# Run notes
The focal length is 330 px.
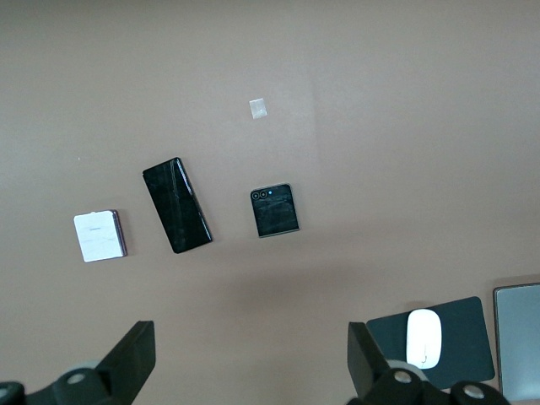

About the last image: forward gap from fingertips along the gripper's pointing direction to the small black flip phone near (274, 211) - 16.0 inches
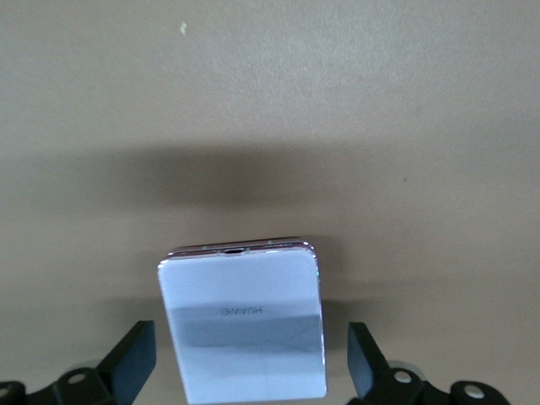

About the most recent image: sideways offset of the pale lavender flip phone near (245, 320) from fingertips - left 0.1 inches
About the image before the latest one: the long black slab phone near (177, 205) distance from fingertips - 17.4 inches
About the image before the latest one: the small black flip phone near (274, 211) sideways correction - right 0.5 inches
